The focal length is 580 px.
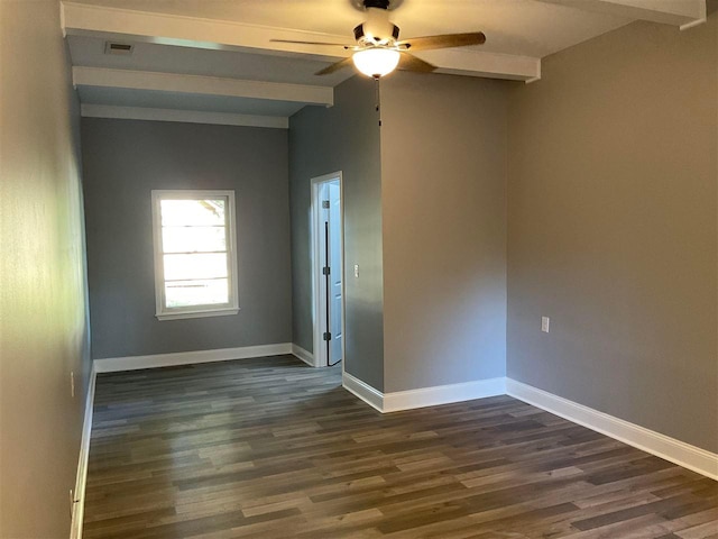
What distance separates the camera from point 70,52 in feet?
14.3

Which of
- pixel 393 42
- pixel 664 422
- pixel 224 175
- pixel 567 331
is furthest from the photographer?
pixel 224 175

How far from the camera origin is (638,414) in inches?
154

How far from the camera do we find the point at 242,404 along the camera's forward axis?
5039 mm

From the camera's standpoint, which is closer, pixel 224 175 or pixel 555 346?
pixel 555 346

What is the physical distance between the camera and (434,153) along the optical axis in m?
4.78

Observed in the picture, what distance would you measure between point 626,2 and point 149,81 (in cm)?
374

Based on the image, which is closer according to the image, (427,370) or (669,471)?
(669,471)

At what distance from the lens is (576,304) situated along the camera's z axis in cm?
440

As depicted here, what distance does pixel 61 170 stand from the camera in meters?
3.09

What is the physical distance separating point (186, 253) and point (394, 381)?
10.3ft

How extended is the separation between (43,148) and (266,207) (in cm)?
463

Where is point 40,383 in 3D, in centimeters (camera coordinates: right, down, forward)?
(-103, 37, 189)

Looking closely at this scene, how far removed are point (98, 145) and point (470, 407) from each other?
4643 millimetres

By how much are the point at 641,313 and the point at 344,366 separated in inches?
105

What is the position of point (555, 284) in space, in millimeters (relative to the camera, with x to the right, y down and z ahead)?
(1553, 119, 4594)

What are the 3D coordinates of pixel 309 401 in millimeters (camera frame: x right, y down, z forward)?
(-437, 1154, 5098)

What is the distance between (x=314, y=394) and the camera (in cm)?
530

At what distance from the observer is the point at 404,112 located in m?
4.66

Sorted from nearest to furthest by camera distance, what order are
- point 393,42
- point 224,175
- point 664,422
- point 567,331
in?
point 393,42 → point 664,422 → point 567,331 → point 224,175

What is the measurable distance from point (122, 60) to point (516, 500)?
168 inches

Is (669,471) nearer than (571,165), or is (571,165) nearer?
(669,471)

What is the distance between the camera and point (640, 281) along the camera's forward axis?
12.7 feet
